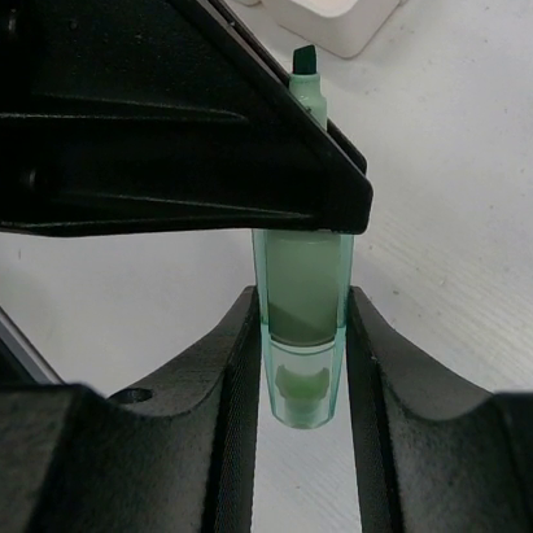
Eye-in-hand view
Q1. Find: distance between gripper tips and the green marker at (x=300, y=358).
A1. roughly 0.8 inches

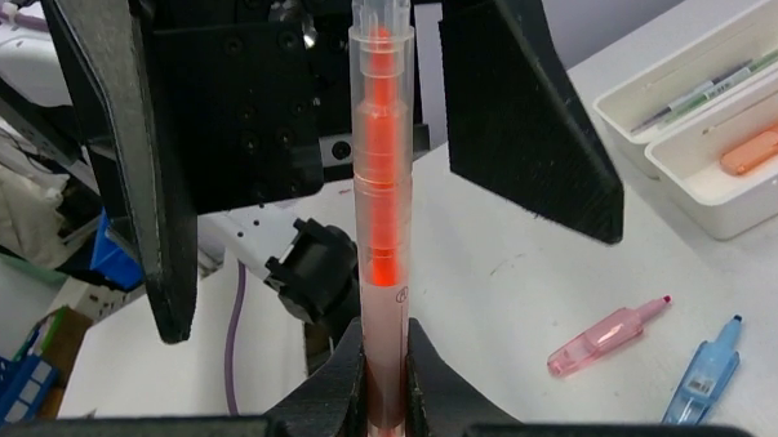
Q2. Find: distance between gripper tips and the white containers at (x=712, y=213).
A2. roughly 14.4 inches

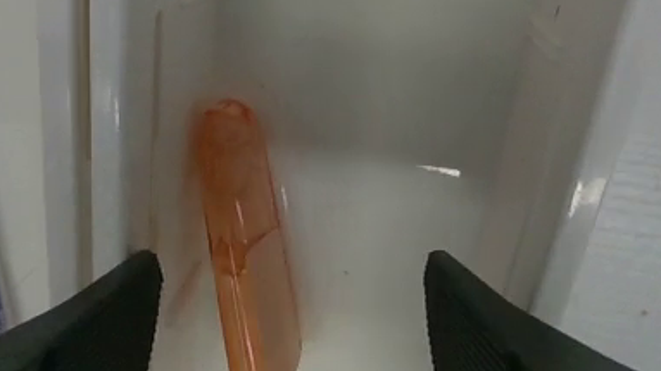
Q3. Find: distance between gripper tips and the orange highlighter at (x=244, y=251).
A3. roughly 1.4 inches

